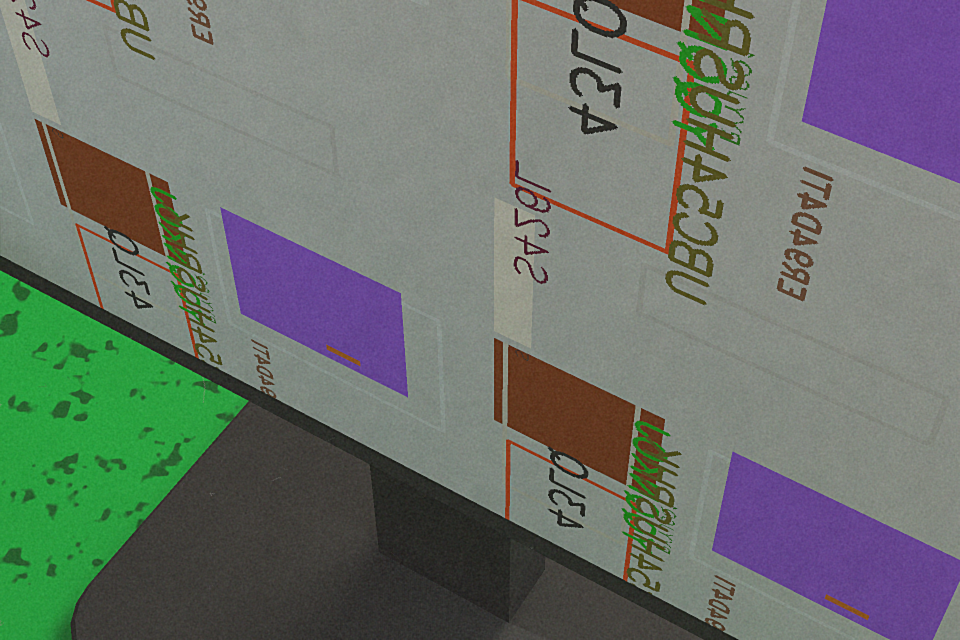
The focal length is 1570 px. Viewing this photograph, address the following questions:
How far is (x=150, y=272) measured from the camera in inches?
19.51

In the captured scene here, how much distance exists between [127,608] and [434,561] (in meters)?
0.110

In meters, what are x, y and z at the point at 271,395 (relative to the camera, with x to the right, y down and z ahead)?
(-0.067, 0.024, 0.509)

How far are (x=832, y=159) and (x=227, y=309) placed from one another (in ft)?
0.762

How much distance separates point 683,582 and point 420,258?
0.123 meters

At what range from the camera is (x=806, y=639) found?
43.3 cm

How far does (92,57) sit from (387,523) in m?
0.202

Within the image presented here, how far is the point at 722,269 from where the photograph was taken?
0.346 metres

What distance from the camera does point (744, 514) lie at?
408 millimetres

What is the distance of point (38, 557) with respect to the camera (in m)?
0.582

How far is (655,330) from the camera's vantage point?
37.5cm

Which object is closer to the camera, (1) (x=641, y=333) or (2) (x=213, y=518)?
(1) (x=641, y=333)

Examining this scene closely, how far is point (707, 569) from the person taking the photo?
43.6 cm

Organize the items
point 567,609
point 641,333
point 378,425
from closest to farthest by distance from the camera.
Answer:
point 641,333 < point 378,425 < point 567,609

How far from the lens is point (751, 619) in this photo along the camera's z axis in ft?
1.449

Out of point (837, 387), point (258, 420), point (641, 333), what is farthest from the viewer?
point (258, 420)

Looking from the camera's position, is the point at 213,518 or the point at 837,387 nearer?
the point at 837,387

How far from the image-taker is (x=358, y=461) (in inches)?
23.48

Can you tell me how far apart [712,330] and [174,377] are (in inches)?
12.79

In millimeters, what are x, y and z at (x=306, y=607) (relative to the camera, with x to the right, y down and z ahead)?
(-61, 102, 557)

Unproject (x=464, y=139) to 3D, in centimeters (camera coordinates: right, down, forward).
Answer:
(-0.4, -4.2, 36.4)

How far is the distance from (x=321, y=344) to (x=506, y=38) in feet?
0.522
